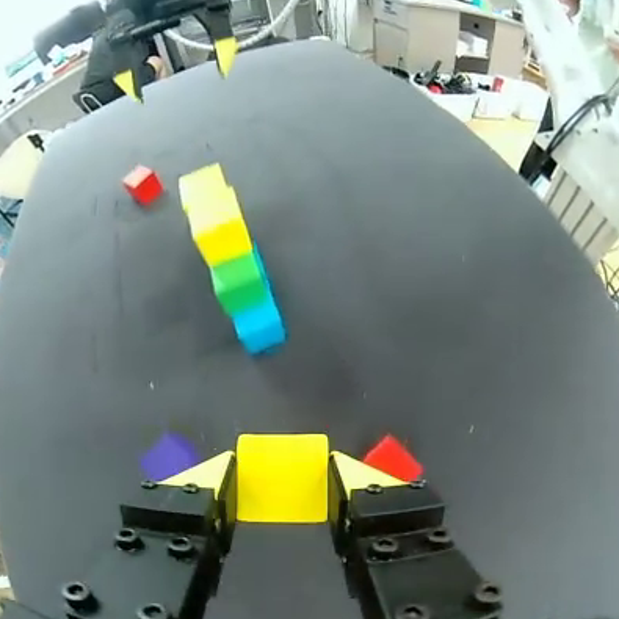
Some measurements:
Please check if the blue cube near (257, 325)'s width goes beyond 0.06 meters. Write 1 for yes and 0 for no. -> 0
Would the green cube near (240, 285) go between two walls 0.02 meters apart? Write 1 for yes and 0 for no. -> 0
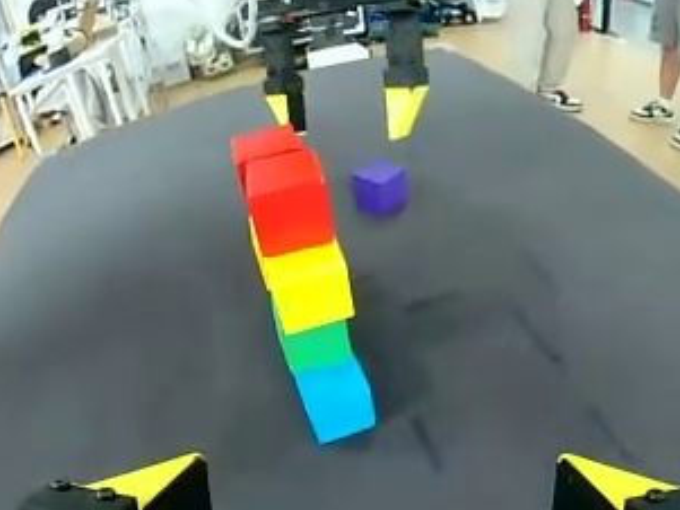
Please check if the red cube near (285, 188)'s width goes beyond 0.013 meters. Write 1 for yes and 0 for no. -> 1
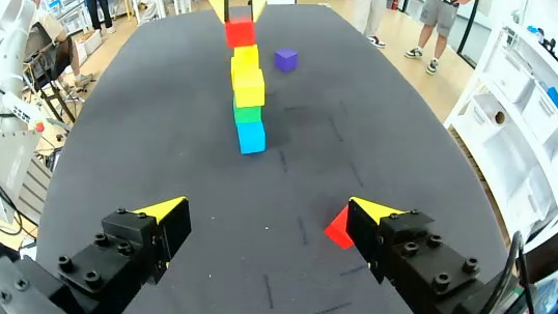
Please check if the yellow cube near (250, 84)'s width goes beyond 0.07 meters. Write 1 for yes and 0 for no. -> 0
